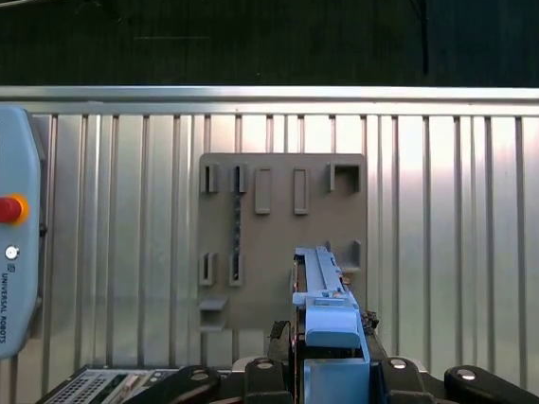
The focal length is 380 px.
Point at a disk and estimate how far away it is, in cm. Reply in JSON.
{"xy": [325, 305], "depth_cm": 14.5}
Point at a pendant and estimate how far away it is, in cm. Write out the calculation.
Pixel: (11, 243)
Endpoints: (18, 107), (18, 352)
Apparent size = 352 − 107 = 245 px
Real size ≈ 28.5 cm
Depth = focal length × real size ÷ apparent size = 380 × 28.5 ÷ 245 = 44.2 cm
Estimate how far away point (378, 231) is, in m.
0.47
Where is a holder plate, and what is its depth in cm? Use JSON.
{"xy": [281, 234], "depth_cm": 45.8}
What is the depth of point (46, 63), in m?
1.29
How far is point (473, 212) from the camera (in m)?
0.47
